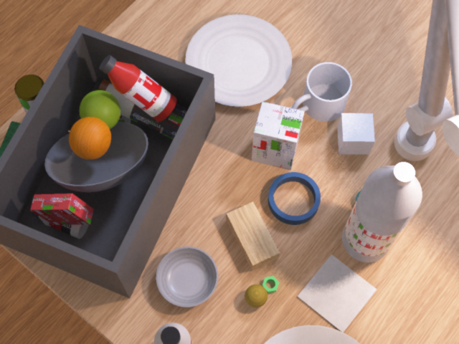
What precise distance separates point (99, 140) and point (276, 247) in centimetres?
35.7

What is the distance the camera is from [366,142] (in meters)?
1.350

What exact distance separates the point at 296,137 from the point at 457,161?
13.26 inches

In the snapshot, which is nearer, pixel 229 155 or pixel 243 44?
pixel 229 155

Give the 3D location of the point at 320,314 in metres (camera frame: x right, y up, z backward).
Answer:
(0.156, -0.245, -1.275)

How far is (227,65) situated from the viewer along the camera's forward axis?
1.468 m

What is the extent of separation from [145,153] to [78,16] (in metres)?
1.317

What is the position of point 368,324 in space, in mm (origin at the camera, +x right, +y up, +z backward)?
(240, -262, -1273)

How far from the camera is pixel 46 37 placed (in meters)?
2.412

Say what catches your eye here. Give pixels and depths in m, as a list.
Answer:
- bowl (102,168): 1.331 m
- tile (336,293): 1.289 m

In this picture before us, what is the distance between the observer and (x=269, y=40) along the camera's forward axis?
1.483 metres

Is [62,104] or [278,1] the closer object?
[62,104]

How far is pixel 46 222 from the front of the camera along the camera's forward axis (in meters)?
1.308

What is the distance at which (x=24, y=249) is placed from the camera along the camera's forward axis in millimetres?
1279

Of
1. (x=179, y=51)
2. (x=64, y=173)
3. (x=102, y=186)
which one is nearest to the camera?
(x=102, y=186)

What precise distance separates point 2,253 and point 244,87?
3.423 feet

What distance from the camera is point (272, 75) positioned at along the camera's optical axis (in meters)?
1.453

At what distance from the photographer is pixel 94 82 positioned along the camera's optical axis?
144.2 cm
